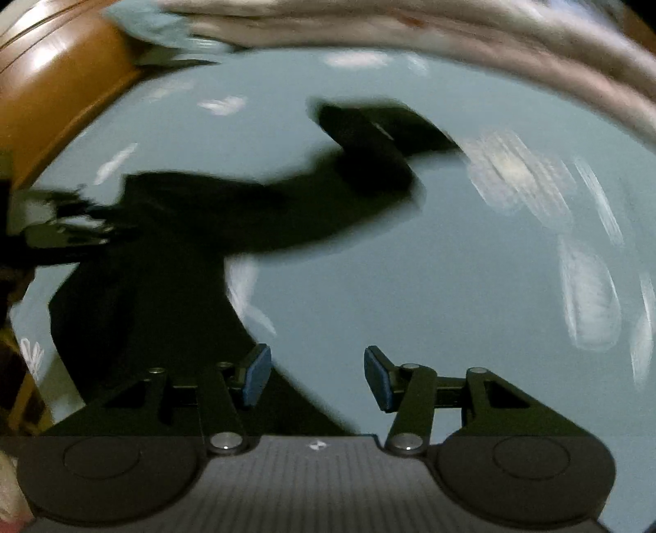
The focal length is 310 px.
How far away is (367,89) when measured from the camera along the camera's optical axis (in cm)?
45.6

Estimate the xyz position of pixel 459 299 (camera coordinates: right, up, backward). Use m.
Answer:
(0.118, -0.013, -0.248)

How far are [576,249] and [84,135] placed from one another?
131.2 cm

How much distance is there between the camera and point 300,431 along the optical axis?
0.221 metres

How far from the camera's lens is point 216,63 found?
735mm

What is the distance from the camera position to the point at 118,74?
2.475 feet

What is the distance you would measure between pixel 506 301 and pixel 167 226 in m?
0.394

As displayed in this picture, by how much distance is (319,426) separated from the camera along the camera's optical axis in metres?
0.220

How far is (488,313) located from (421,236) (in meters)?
0.099

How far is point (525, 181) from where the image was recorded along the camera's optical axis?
30.2 centimetres

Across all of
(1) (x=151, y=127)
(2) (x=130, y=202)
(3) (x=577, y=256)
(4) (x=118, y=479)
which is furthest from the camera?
(1) (x=151, y=127)

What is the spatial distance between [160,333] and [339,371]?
183mm

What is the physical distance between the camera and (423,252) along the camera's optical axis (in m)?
0.276

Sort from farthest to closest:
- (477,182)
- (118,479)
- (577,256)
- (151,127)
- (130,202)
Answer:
(151,127)
(130,202)
(477,182)
(577,256)
(118,479)

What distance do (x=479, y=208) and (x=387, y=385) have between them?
0.272 meters

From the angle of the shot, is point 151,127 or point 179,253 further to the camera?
point 151,127

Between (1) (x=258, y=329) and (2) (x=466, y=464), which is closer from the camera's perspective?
(2) (x=466, y=464)

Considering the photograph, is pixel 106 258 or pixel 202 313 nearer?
pixel 202 313

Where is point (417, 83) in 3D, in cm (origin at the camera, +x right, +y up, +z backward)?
(17.2, 37.2, -45.4)

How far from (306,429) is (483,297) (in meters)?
0.187

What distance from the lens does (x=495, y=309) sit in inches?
9.34

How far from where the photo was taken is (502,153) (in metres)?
0.331

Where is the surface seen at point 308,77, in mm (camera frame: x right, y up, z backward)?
(-32, 428, -523)
